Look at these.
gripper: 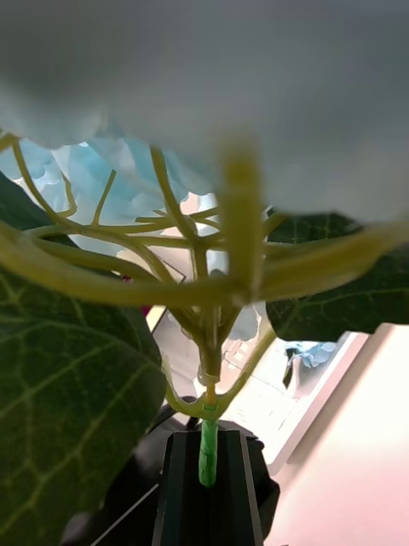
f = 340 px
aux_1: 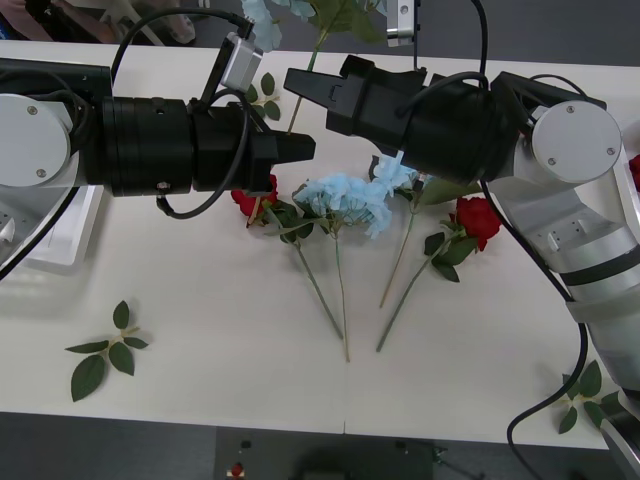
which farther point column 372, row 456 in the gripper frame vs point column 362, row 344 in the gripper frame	point column 362, row 344 in the gripper frame
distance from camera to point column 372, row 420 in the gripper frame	44.8 cm
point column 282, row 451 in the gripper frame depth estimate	50.6 cm
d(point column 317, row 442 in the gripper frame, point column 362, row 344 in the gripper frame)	16.6 cm
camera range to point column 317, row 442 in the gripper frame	50.7 cm
